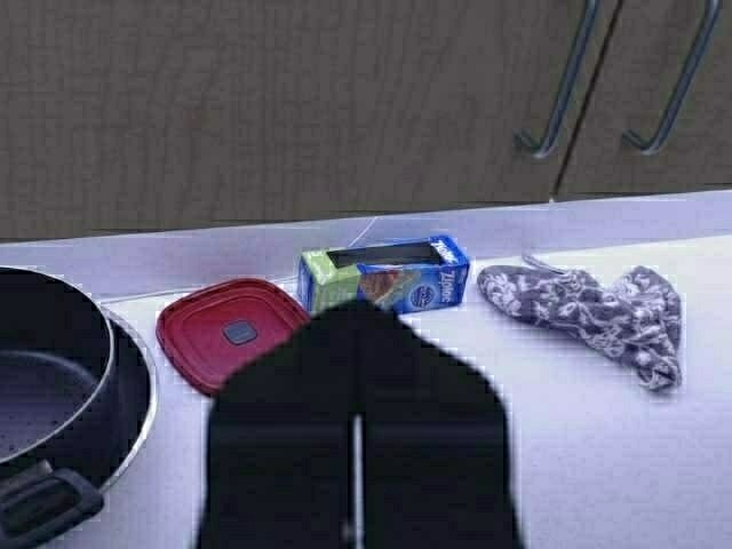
[request] Need depth of the spot at column 208, row 275 from the camera.
[reply] About 84cm.
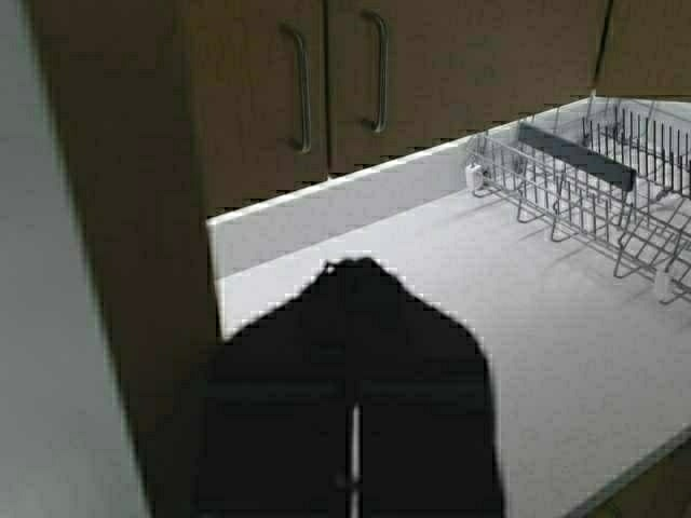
[request] Need depth of the spot at column 208, row 70 from the camera.
[reply] About 70cm.
